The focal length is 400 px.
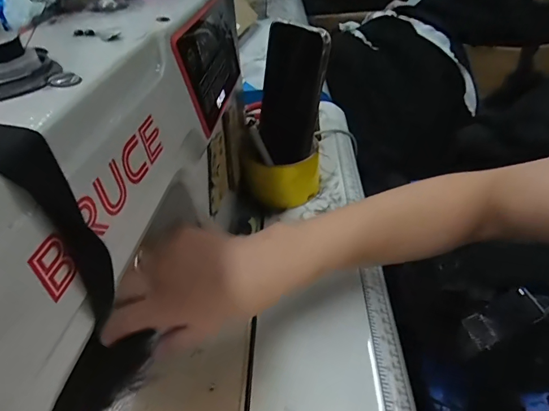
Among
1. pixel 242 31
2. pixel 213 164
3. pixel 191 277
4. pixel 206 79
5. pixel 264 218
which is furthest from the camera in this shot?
pixel 242 31

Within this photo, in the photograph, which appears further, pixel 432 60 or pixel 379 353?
pixel 432 60

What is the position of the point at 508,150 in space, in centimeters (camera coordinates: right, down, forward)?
(57.1, -13.5, 96.9)

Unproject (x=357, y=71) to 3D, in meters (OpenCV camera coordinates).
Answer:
(0.230, -0.374, 1.104)

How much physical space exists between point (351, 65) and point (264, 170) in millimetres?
804

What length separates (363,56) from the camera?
3.682 feet

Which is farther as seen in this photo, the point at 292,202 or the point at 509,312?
the point at 509,312

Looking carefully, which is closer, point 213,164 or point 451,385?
point 213,164

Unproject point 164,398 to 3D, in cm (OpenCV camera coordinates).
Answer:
(-7.8, 13.8, 28.3)

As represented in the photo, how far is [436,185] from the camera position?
0.339 m

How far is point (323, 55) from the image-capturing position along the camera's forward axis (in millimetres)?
367

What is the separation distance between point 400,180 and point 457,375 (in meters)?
0.548

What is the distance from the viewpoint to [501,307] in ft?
1.858

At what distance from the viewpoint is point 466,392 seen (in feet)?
1.840

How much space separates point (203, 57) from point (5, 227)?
209 millimetres

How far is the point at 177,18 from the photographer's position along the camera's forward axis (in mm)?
254

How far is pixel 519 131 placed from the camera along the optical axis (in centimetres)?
92.9

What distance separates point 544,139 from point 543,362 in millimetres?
606

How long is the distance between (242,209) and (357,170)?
6.81 inches

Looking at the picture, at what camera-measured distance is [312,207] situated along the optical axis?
437 mm

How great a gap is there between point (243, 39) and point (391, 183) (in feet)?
1.705

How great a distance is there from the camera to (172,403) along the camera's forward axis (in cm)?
28.1

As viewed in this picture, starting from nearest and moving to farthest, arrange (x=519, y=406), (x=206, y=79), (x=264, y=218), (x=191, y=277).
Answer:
(x=191, y=277)
(x=206, y=79)
(x=264, y=218)
(x=519, y=406)
